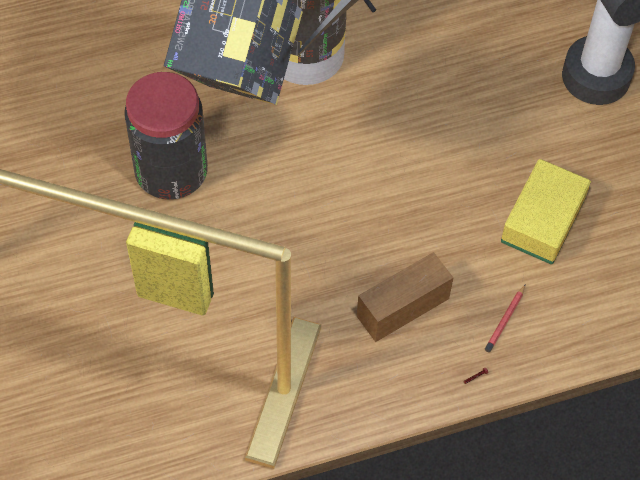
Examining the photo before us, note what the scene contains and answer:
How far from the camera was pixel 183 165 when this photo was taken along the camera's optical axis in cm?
154.5

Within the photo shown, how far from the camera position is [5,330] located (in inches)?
59.98

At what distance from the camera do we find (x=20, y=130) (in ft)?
5.390

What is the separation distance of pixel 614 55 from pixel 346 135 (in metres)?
0.304

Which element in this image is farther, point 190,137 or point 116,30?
point 116,30

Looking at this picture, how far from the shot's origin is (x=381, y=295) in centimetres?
149.7

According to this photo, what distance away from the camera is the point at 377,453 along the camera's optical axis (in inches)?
58.56

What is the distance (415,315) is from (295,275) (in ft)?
0.438

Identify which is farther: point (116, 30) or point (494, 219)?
point (116, 30)

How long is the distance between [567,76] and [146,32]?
1.579 ft

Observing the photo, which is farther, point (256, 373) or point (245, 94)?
point (256, 373)

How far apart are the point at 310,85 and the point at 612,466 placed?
34.55 inches

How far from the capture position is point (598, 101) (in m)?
1.663

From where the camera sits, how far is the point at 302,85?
167.9 cm

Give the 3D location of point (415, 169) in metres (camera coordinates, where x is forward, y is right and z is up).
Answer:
(1.627, 0.104, 0.077)

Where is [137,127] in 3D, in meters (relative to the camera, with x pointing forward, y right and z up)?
(1.497, -0.183, 0.113)

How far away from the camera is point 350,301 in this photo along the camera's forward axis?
1.547 metres
